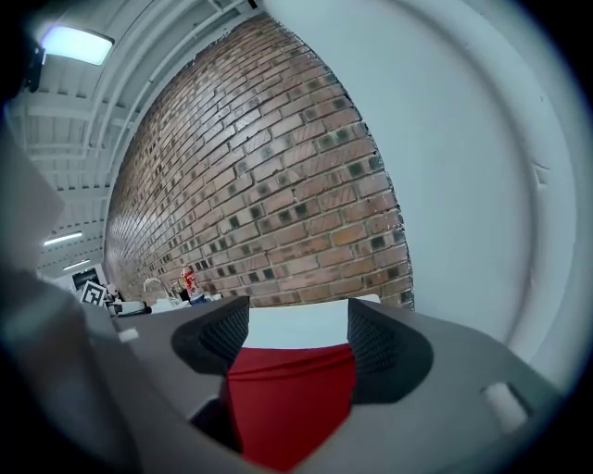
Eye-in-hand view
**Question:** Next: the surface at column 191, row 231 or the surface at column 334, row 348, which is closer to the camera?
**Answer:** The surface at column 334, row 348.

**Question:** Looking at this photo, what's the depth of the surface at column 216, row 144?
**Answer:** 50.0cm.

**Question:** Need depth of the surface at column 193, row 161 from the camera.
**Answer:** 54.6cm.

